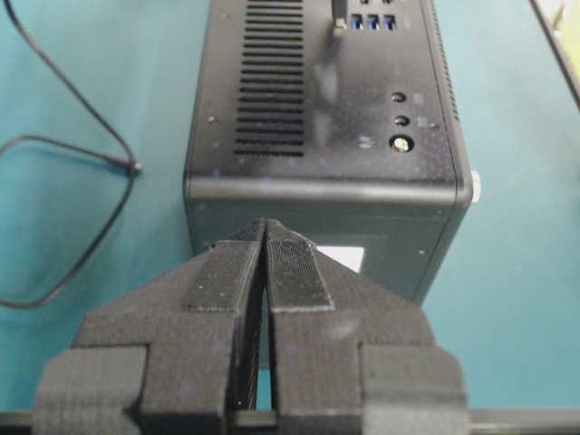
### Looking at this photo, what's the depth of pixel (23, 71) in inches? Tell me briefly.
Maybe 21.3 inches.

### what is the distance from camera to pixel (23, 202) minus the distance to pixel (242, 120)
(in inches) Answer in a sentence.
Pixel (23, 202) is 7.9 inches farther back.

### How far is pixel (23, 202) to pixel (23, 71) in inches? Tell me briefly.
Close to 6.3 inches.

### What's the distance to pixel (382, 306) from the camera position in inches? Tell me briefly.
Roughly 3.5 inches from the viewpoint.

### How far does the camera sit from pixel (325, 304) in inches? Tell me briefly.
Roughly 3.5 inches from the viewpoint.

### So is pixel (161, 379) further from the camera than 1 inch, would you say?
Yes

